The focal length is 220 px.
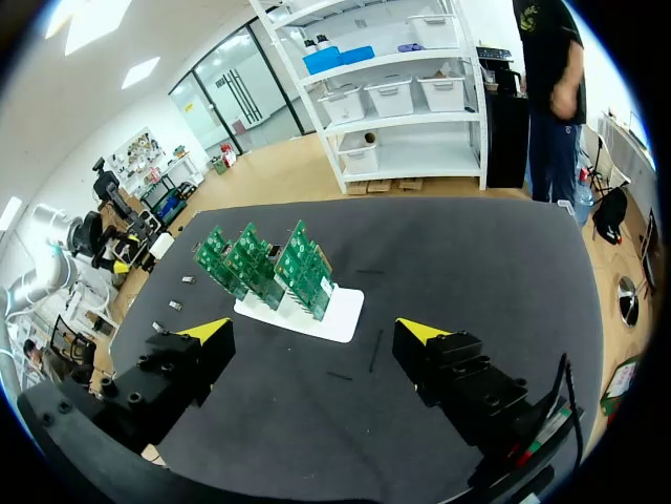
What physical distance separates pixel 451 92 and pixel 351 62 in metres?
0.606

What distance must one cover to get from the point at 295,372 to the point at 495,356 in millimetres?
258

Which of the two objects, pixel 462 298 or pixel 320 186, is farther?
pixel 320 186

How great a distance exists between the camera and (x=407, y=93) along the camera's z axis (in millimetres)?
1019

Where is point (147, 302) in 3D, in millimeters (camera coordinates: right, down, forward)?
(-552, 184, 523)

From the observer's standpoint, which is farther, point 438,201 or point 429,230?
point 438,201

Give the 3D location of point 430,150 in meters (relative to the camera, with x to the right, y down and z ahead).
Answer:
(0.872, -0.755, 1.510)

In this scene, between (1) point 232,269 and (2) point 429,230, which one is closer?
(1) point 232,269

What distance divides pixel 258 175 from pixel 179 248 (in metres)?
2.386

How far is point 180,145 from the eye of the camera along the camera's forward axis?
3.589 m

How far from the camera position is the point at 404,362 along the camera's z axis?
0.087 metres

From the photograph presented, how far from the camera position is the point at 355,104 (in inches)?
48.38

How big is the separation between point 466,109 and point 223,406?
165.5 centimetres

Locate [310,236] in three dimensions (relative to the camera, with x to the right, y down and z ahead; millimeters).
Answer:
(-21, -16, 437)

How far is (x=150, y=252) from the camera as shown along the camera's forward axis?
160.3cm

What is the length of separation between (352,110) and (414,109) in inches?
16.29

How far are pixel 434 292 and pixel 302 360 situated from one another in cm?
20.1

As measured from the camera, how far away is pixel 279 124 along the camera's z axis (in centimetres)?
330.8

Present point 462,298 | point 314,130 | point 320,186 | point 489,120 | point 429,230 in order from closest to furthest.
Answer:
point 462,298, point 429,230, point 489,120, point 320,186, point 314,130

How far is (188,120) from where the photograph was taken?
3.569 m

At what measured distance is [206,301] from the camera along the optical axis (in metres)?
0.428

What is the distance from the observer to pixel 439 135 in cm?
149.7

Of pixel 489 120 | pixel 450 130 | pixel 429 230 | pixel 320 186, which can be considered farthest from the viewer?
pixel 320 186
